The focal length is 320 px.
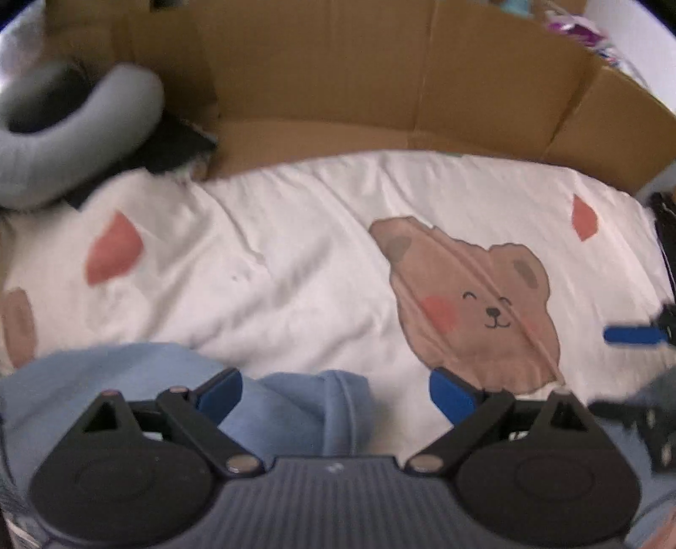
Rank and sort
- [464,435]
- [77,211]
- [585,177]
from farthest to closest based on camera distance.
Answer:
[585,177], [77,211], [464,435]

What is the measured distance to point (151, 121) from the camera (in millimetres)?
272

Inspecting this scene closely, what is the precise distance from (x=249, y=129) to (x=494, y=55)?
36.2 cm

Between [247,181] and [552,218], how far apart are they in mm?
373

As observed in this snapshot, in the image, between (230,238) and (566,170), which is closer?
(230,238)

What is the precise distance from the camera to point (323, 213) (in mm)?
305

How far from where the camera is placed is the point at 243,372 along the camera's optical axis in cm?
24.5

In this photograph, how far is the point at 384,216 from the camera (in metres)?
0.305

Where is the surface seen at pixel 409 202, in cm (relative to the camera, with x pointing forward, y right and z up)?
(31.4, 7.7, 10.1)

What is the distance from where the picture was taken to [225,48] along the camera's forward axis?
0.296 meters

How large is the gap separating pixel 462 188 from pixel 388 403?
0.253m

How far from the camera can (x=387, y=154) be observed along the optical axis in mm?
345

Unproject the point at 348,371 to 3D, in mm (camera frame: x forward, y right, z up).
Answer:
(223, 9, -54)

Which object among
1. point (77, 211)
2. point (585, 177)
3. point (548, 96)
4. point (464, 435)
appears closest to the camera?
point (464, 435)

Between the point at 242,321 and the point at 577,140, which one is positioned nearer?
the point at 242,321

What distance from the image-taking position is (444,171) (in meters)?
0.338

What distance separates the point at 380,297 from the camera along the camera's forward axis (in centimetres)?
27.0

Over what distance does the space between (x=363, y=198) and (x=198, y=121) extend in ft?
1.025

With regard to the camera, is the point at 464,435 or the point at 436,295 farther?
the point at 436,295

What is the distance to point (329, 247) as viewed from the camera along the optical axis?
29.0 cm

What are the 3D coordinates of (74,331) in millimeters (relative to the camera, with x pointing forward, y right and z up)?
(224, -257, -34)

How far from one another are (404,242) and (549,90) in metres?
0.325

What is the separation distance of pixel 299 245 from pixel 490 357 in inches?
8.02
